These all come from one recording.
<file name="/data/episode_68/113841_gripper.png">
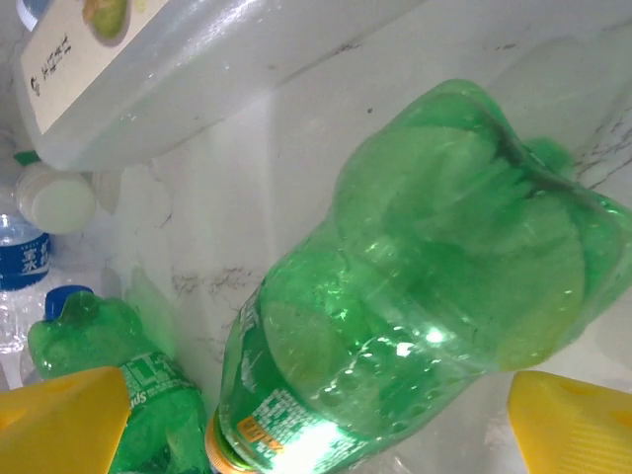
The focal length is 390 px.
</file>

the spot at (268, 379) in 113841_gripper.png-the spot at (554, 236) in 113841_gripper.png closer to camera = spot at (554, 236) in 113841_gripper.png
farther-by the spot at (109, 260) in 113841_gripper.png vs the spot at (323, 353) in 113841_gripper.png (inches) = 7.7
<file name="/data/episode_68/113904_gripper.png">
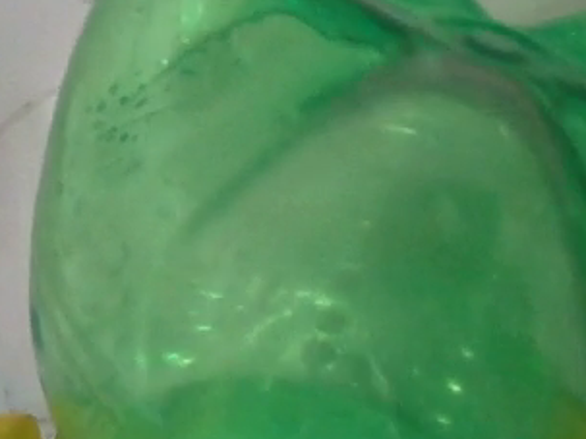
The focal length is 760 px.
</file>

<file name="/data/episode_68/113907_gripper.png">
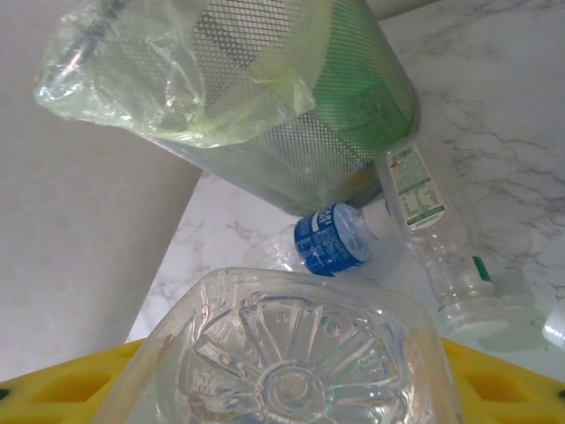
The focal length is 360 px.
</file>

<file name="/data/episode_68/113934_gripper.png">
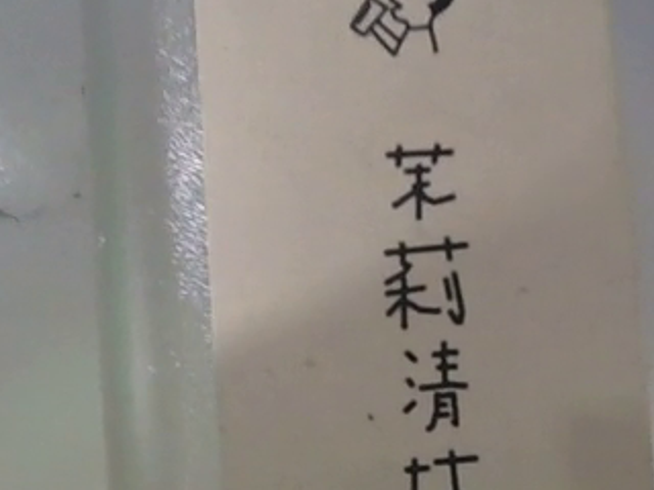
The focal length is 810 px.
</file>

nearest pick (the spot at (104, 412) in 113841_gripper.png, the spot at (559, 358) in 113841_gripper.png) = spot at (104, 412) in 113841_gripper.png
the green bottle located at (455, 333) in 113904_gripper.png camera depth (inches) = 2.1
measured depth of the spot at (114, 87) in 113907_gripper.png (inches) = 8.7
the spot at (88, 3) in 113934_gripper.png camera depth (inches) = 4.9
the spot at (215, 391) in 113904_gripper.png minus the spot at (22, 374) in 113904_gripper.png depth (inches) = -5.7
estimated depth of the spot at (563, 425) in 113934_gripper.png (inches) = 2.3
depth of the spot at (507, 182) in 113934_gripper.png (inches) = 2.4
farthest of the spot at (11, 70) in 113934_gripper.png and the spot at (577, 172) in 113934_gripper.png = spot at (11, 70) in 113934_gripper.png
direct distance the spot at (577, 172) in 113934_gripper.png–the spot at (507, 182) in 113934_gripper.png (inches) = 0.2
